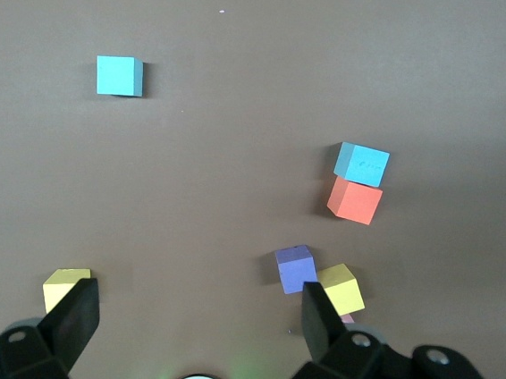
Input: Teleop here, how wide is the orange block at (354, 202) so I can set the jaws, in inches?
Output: 3.0 in
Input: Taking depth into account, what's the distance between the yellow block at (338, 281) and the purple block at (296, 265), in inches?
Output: 3.3 in
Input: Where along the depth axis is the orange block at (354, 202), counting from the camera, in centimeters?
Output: 57.7 cm
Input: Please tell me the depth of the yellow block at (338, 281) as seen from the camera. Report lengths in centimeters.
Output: 60.6 cm
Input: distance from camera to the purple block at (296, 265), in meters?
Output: 0.595 m
